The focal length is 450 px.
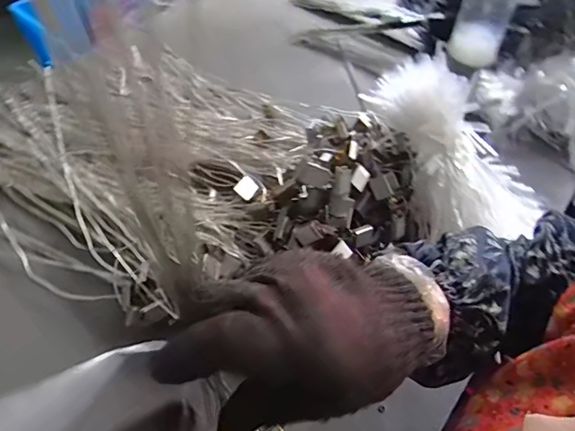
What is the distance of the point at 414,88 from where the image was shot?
24.09 inches

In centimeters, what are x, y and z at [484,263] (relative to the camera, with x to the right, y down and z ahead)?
(14.2, 3.5, 31.5)

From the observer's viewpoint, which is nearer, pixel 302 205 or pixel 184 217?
pixel 302 205

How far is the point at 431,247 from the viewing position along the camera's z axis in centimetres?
31.8

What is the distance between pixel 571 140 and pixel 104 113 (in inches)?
33.78

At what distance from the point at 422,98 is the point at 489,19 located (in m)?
0.298

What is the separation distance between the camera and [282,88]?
1031 millimetres

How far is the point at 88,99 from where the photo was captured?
889 mm

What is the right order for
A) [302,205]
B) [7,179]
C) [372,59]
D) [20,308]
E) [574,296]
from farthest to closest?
[372,59] → [7,179] → [20,308] → [302,205] → [574,296]

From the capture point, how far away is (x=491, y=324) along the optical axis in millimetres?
288

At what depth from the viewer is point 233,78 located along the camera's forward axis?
3.547 feet

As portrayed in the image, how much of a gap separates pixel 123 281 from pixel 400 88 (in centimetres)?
48.2

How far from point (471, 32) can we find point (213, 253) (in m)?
0.623

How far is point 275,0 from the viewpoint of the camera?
1.104m

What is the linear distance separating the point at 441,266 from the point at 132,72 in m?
0.819

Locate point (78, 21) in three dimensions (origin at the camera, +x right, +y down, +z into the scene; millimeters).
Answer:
(-615, -574, 1390)

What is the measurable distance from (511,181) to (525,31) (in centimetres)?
30.9

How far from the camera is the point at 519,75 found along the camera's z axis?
0.816 metres

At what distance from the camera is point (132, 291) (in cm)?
66.2

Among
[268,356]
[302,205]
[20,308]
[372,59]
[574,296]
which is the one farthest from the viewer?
[372,59]

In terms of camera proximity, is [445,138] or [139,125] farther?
[139,125]

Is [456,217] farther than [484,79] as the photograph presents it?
No

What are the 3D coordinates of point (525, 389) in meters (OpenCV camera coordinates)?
(0.152, 0.112, 0.280)
